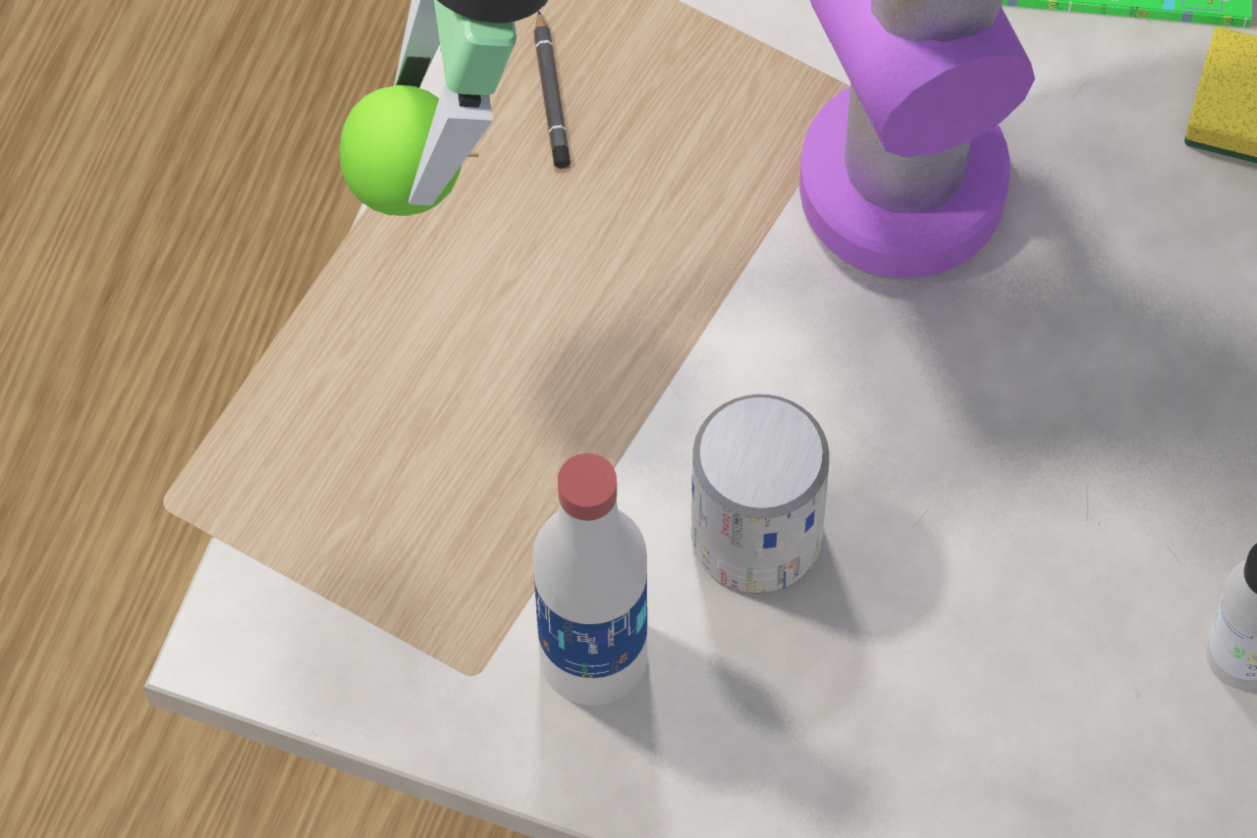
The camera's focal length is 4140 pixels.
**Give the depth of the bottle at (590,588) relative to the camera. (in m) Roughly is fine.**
2.1 m

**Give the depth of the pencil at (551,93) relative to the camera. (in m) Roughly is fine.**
2.4 m

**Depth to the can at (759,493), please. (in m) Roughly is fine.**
2.2 m

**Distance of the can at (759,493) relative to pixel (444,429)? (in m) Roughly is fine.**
0.2 m

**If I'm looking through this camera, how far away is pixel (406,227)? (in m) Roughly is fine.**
2.4 m

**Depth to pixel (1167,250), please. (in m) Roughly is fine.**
2.4 m

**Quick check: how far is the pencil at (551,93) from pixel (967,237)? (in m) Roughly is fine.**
0.3 m

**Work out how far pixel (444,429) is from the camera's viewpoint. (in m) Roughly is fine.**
2.4 m

